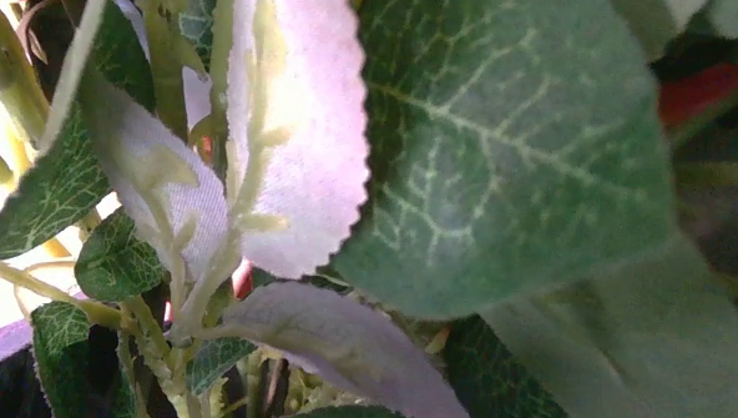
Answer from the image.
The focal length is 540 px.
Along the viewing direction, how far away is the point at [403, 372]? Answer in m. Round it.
0.08 meters.
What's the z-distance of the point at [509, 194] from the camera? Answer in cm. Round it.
6 centimeters.
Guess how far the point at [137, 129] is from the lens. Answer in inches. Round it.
3 inches.
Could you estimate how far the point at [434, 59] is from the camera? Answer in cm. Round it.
6 centimeters.
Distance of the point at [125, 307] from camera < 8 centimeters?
No.
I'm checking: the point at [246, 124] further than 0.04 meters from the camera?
Yes.
